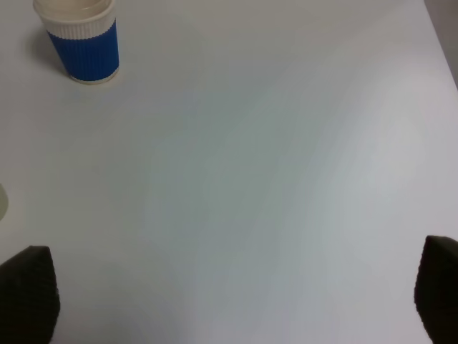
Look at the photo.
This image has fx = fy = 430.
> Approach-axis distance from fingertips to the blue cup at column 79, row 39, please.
About 33.4 cm along the axis.
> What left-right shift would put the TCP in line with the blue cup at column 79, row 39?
My estimate is 14.4 cm to the left.
